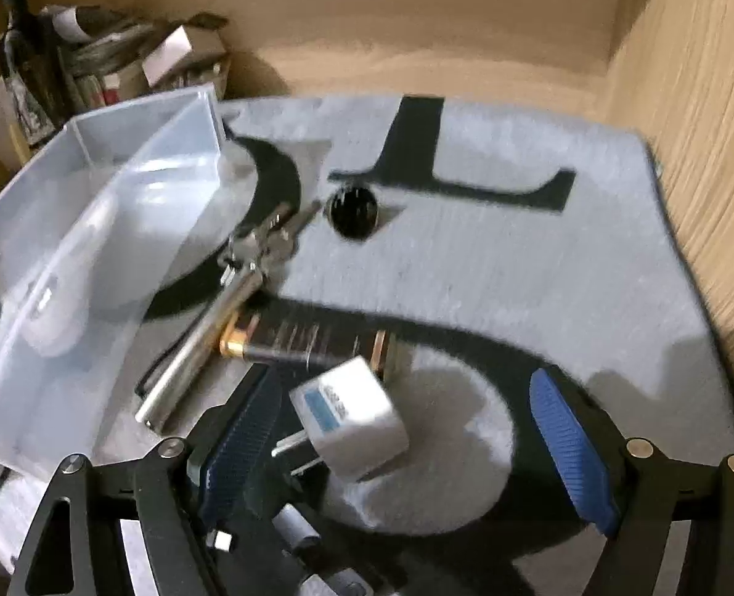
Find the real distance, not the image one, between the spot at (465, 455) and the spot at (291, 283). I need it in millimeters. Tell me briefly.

About 124 millimetres, straight-line.

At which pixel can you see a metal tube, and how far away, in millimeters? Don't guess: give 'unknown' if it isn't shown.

(198, 346), 169 millimetres

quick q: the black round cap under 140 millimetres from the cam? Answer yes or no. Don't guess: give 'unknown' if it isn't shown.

No.

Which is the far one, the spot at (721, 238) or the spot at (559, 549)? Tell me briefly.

Farther: the spot at (721, 238)

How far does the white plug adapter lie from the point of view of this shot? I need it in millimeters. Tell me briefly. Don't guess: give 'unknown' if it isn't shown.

Maybe 113 millimetres.

